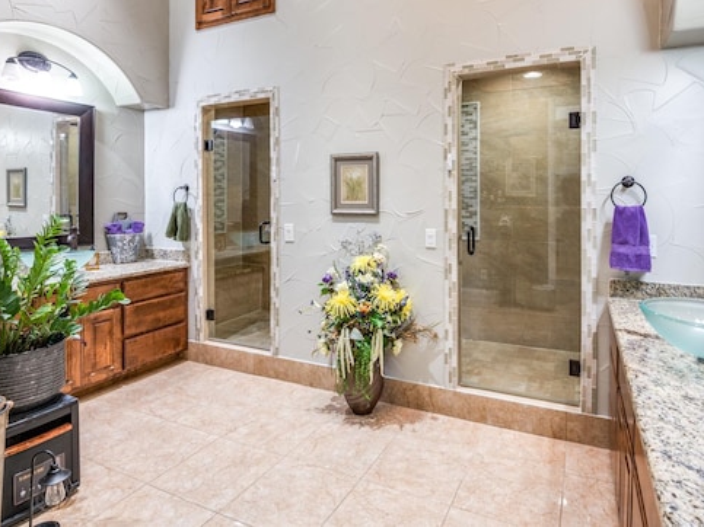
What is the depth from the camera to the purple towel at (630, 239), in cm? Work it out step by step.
Edge pixels: (630, 205), (630, 271)
Actual size parallel to the image plane ≈ 36.1 cm
Size in the image = 271 − 205 = 66 px
Focal length ≈ 400 px
Depth = focal length × actual size ÷ size in the image = 400 × 36.1 ÷ 66 = 218.8 cm
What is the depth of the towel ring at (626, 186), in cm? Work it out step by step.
Edge pixels: (608, 196), (648, 195)
Actual size parallel to the image plane ≈ 22.3 cm
Size in the image = √((648 − 608)² + (196 − 195)²) = 40 px
Depth = focal length × actual size ÷ size in the image = 400 × 22.3 ÷ 40 = 223.0 cm
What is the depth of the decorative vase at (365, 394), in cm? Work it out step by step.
Edge pixels: (378, 365), (353, 414)
Actual size parallel to the image plane ≈ 36.4 cm
Size in the image = √((378 − 353)² + (414 − 365)²) = 55 px
Depth = focal length × actual size ÷ size in the image = 400 × 36.4 ÷ 55 = 264.7 cm
